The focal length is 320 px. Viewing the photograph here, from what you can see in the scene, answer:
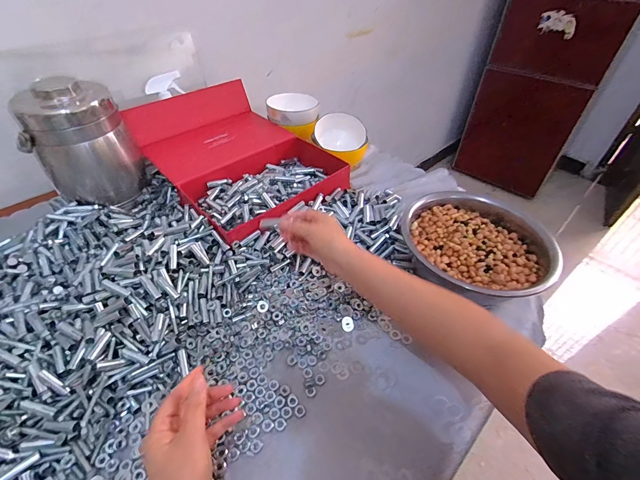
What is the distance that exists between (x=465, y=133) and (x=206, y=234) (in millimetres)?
2309

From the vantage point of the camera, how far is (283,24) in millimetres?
957

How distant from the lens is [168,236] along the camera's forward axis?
514mm

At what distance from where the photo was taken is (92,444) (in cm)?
35.7

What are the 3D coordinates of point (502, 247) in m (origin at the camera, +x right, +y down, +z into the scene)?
(0.294, 0.012, 0.507)

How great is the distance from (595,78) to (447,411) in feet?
6.491

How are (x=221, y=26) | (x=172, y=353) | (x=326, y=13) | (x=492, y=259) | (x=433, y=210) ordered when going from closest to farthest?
(x=172, y=353)
(x=492, y=259)
(x=433, y=210)
(x=221, y=26)
(x=326, y=13)

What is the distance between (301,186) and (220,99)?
1.187 feet

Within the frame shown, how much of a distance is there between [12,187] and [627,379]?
88.80 inches

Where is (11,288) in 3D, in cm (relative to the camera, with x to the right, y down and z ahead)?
(-48.0, 7.6, 49.0)

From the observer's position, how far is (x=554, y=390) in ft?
0.922

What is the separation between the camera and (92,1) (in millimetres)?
738

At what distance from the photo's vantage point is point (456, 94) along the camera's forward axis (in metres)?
1.982

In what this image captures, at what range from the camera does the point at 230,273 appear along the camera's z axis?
20.44 inches

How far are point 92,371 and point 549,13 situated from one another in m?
2.140

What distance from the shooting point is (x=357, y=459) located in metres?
0.354

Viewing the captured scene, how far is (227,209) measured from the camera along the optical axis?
0.554 meters

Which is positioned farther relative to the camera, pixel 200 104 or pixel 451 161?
pixel 451 161

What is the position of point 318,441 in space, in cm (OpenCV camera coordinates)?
(-0.2, 23.4, 36.7)

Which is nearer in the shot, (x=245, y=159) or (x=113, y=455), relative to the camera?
(x=113, y=455)

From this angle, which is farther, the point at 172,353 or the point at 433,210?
the point at 433,210

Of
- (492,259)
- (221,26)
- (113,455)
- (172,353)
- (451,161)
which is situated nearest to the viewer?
(113,455)

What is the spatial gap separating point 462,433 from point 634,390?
5.283 ft
